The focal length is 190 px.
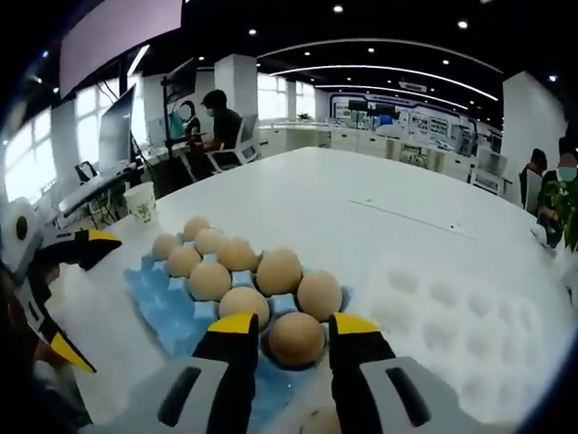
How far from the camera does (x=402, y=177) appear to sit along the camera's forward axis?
58.4 cm

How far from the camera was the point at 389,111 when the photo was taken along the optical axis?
4318 millimetres

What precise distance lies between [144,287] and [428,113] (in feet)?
25.030

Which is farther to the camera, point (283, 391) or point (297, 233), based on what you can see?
point (297, 233)

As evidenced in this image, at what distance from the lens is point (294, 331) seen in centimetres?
11.1

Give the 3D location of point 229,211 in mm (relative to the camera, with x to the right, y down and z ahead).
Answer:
(-121, -11, 378)

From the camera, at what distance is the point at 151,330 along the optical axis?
0.143 meters

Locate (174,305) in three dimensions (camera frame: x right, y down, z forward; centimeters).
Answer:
(-11.3, 8.4, 14.9)

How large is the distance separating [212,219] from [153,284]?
0.196 metres

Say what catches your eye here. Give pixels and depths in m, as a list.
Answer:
- worktop (363, 204): 0.392 m
- blue egg tray (162, 300): 0.156 m

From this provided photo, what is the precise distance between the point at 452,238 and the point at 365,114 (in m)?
5.684

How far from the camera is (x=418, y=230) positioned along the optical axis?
0.300 m

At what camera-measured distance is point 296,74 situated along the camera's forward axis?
5074mm

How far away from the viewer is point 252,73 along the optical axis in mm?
3584

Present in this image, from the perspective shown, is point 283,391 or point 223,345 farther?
point 283,391

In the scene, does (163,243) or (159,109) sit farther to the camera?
(159,109)

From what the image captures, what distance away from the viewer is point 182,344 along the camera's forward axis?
0.374 ft

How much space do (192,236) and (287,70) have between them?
627.7 cm
